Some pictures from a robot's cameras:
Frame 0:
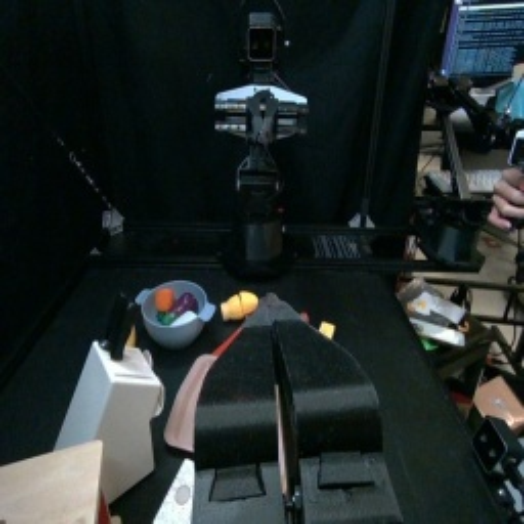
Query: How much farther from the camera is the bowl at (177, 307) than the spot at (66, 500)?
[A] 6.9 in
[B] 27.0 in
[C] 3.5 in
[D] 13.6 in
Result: [D]
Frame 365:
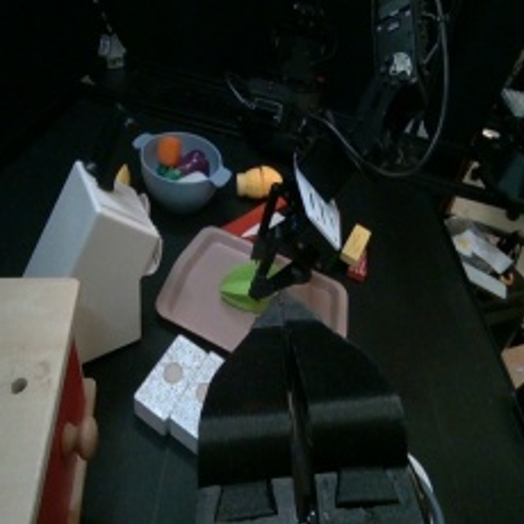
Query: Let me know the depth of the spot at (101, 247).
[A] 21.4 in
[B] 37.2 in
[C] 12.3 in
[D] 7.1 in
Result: [C]
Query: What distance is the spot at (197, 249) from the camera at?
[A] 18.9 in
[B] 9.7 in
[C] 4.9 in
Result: [A]
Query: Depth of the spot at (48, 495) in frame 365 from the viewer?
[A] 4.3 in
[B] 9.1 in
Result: [B]
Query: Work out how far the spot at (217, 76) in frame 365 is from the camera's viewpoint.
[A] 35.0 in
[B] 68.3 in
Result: [A]
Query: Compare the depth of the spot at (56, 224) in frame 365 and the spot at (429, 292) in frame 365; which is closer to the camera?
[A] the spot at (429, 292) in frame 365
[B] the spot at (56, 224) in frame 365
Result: [B]
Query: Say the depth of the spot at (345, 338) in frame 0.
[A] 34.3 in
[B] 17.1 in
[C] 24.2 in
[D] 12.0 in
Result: [C]
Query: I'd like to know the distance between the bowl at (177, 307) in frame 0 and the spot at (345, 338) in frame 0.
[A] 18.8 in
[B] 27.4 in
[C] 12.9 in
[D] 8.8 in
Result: [C]
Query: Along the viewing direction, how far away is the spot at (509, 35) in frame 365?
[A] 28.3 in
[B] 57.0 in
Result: [A]
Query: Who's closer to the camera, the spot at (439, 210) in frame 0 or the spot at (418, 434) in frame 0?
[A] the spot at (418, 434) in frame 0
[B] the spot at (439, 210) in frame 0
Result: [A]
